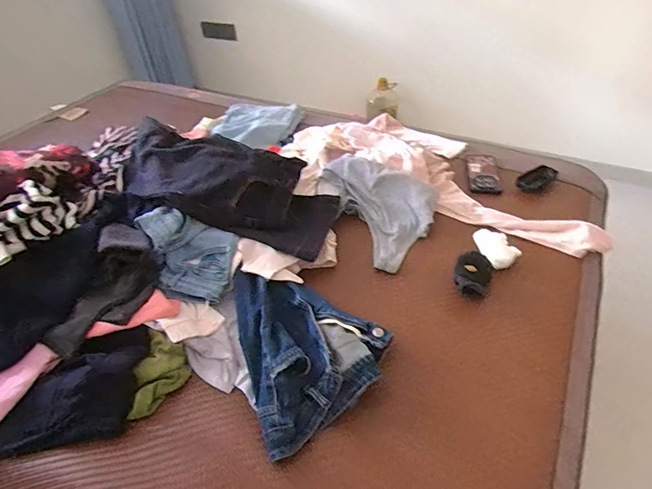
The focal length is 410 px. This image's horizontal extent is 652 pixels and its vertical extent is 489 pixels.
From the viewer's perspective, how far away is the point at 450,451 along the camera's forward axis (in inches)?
22.54

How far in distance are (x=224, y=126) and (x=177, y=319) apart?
2.279 ft

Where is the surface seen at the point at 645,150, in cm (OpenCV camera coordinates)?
(154.2, -45.3, 198.5)

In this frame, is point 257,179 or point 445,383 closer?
point 445,383

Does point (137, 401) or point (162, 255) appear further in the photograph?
point (162, 255)

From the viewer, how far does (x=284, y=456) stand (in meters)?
0.567

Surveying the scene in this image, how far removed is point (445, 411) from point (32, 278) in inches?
29.91

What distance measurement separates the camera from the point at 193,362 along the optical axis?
677mm

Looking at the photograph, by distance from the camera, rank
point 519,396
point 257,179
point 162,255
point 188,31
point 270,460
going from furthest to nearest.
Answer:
point 188,31
point 257,179
point 162,255
point 519,396
point 270,460

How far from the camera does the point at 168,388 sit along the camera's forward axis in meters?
0.652

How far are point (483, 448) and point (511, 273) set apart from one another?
330mm

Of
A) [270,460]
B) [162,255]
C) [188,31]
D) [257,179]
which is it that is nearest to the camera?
[270,460]

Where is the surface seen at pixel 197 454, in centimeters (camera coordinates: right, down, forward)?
(-18.4, 30.2, 58.9)

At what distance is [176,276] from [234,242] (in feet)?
0.415

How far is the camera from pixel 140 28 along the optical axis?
2.302 meters

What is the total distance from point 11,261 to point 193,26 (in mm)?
1952

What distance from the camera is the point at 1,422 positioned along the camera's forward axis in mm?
613

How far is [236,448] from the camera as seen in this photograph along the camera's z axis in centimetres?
58.7

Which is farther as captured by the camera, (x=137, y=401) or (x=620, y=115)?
(x=620, y=115)

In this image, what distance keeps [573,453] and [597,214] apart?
571 mm

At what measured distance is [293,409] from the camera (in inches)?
23.46

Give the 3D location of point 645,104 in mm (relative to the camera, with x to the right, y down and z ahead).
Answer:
(1483, -651, 1909)

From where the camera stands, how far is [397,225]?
880 mm
